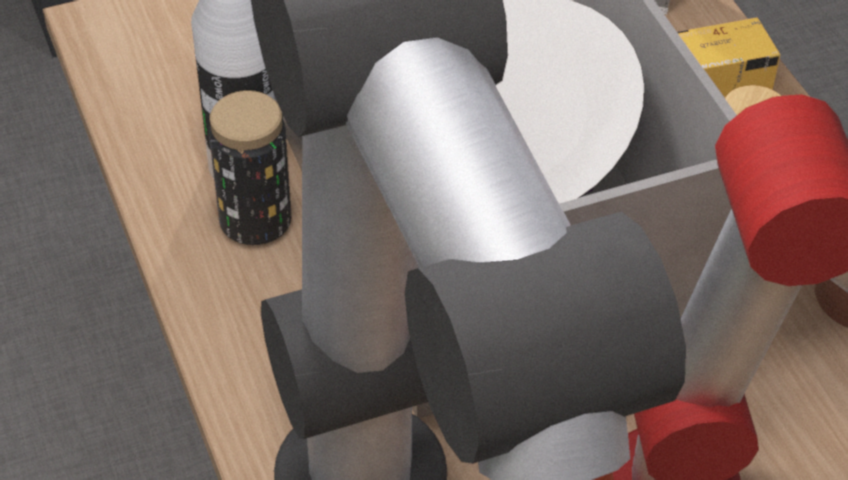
Input: What's the distance to the spot at pixel (3, 325) from the camera position (m)? Round it. Just the number.
Output: 2.6
Input: The jar at (250, 167) is it farther from camera than the spot at pixel (416, 3)? Answer yes or no.
Output: yes
Input: The spot at pixel (642, 21): less than 0.9 m from camera? Answer yes or no.
Output: no
Input: From the camera, how far is the spot at pixel (161, 49) (m)? Round it. Just the number.
Output: 1.8
